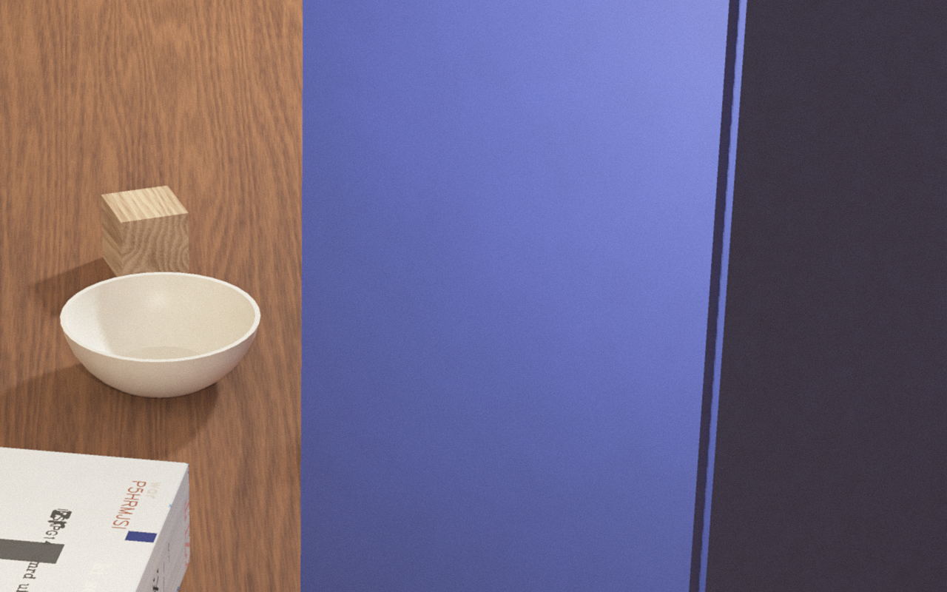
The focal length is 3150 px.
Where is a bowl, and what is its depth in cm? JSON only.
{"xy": [160, 331], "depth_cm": 196.0}
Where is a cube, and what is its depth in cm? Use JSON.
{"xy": [145, 231], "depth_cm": 203.0}
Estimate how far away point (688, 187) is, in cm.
134.2
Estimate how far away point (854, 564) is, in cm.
155.3
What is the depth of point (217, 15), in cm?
247.3
